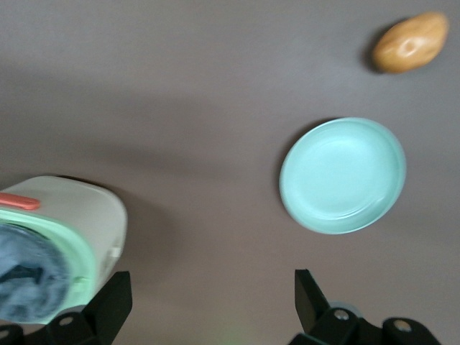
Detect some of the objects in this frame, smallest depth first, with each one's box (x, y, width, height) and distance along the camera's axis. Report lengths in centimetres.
1. toy washing machine: [0, 176, 127, 147]; 32.6 cm
2. blue cloth: [0, 224, 70, 99]; 33.0 cm
3. brown potato: [372, 12, 76, 61]; 36.5 cm
4. turquoise plate: [280, 118, 126, 116]; 46.8 cm

